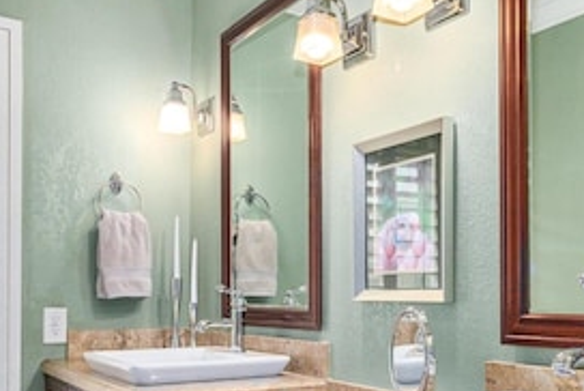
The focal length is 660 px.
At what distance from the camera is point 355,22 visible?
1.94 meters

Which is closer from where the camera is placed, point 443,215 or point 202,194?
point 443,215

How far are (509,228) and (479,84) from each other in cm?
35

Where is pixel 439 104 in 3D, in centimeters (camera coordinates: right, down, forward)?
(36, -21, 164)

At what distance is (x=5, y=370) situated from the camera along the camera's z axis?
2309mm

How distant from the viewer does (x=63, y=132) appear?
259 centimetres

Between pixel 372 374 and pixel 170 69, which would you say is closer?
pixel 372 374

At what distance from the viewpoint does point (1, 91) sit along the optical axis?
2.48 meters

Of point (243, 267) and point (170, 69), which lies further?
point (170, 69)

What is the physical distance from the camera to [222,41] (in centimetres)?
267

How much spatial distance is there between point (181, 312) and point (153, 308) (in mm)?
117

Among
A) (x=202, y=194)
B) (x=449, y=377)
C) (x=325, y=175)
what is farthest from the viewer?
(x=202, y=194)

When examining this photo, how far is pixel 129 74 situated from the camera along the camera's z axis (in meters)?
2.79

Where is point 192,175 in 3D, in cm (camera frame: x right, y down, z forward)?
(-42, -7, 284)

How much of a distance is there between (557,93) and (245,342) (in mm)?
1387

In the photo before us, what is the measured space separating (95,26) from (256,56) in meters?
0.73

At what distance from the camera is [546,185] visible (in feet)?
4.51

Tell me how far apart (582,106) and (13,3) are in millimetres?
2100

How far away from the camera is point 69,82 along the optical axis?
8.65 ft

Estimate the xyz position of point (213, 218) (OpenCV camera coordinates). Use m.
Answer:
(-0.31, 0.10, 2.62)

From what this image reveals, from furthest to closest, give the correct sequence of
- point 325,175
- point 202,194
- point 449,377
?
point 202,194, point 325,175, point 449,377

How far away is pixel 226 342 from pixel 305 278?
0.61 m

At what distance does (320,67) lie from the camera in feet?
6.82
